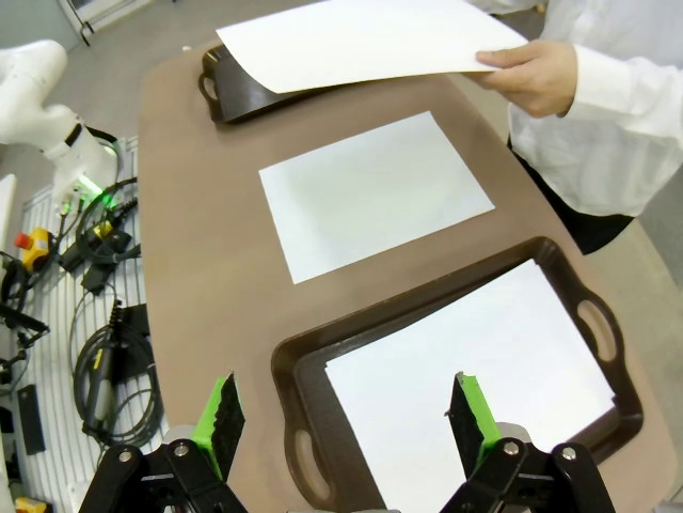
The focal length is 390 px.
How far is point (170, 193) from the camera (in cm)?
59.7
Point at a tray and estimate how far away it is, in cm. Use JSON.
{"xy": [312, 408], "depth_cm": 42.3}
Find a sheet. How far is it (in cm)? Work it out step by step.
Pixel: (349, 200)
Opposite edges: (276, 227), (461, 159)
Size in pixels = sqrt((461 - 276)**2 + (227 - 159)**2) = 197 px
Physical size ~ 29.4 cm
Distance = focal length * physical size / size in pixels = 390 * 29.4 / 197 = 58.2 cm
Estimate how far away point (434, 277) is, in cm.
47.8
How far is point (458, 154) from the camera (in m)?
0.557
